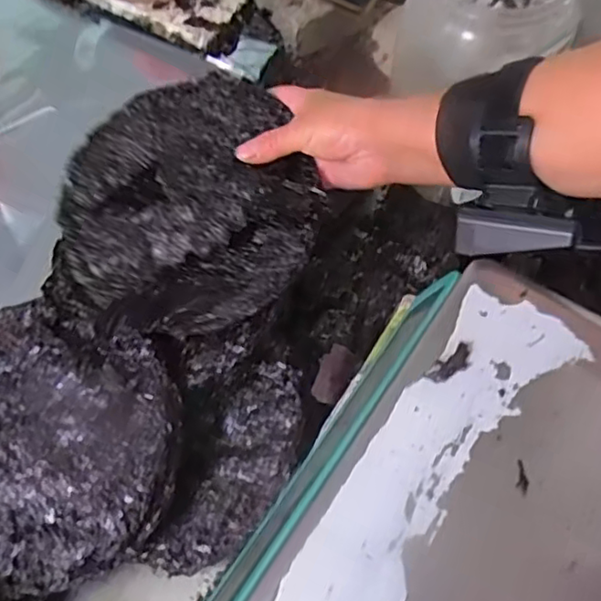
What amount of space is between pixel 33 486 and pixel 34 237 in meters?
0.347

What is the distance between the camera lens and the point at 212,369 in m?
0.458

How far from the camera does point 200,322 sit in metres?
0.463

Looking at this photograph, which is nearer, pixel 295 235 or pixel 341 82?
pixel 295 235

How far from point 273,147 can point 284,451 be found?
0.222 meters

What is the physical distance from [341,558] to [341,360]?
0.635 feet

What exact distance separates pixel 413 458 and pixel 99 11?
0.665 metres

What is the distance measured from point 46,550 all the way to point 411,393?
0.262m

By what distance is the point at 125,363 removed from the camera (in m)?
0.457

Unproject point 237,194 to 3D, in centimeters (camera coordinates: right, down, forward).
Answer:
(-4.5, -7.7, 45.1)

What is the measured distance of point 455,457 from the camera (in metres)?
0.311

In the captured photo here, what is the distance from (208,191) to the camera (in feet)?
1.480

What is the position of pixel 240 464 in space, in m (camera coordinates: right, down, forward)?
(-0.044, 0.120, 0.458)

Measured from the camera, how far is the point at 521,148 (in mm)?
345

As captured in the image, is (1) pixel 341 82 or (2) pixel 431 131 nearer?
(2) pixel 431 131

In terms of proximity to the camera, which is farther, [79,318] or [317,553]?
[79,318]

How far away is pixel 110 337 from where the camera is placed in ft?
1.533

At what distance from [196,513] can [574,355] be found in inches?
10.91

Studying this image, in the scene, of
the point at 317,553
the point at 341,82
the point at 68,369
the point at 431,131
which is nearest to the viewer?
the point at 317,553

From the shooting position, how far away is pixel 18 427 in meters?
0.442

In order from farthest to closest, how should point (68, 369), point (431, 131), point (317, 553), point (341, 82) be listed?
point (341, 82) → point (68, 369) → point (431, 131) → point (317, 553)

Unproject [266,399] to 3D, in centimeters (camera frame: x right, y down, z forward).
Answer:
(-2.6, 7.4, 47.0)

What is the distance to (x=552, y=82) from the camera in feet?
1.104
